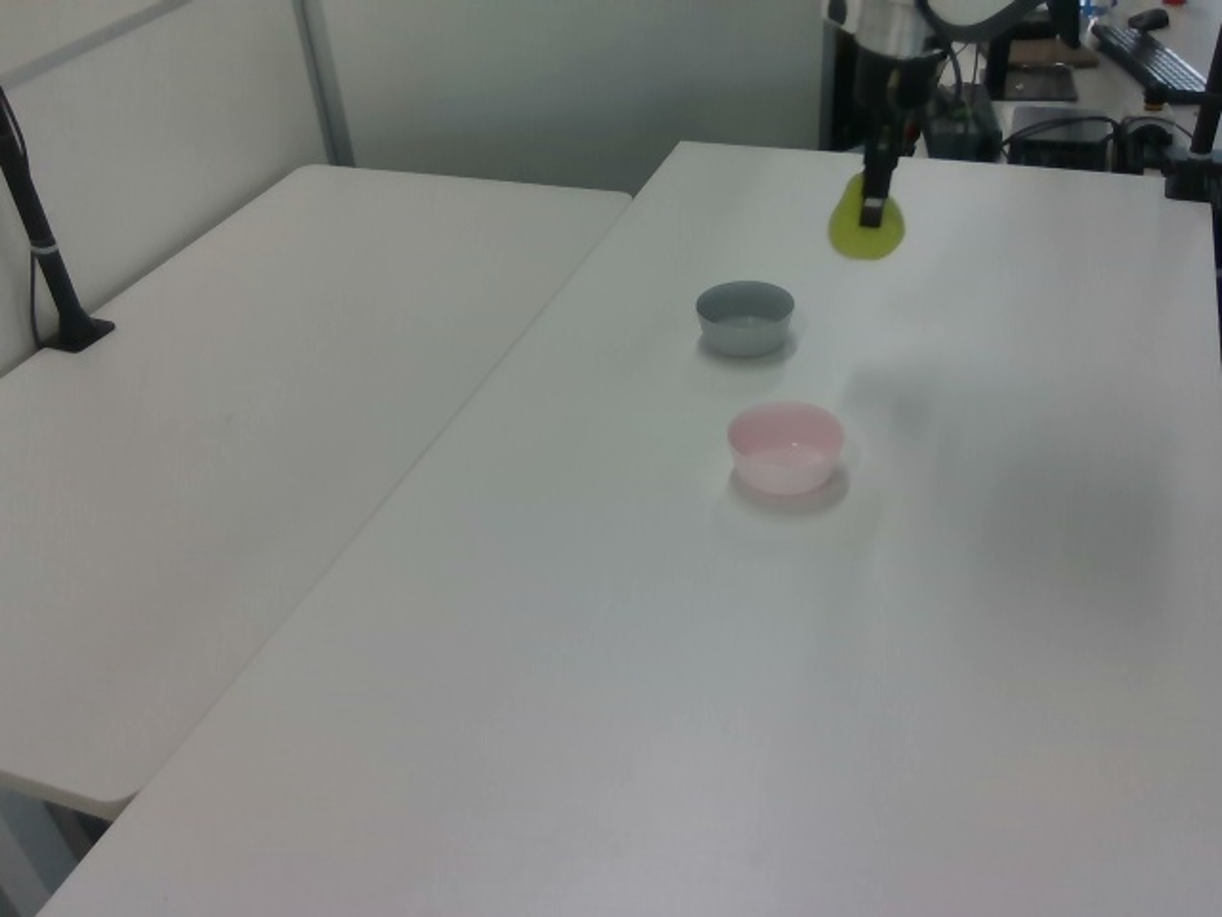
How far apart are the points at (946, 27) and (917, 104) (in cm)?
16.1
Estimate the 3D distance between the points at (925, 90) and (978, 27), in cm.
17.0
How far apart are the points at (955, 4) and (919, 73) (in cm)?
16.2
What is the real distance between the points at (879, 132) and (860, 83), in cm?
5.0
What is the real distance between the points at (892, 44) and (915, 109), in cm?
7.3
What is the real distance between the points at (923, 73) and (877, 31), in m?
0.062
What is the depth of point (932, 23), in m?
0.964
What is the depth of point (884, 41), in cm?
106.9
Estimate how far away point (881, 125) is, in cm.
112.2
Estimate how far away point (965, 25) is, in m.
0.939
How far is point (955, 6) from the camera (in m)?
0.930
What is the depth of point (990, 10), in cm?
92.3
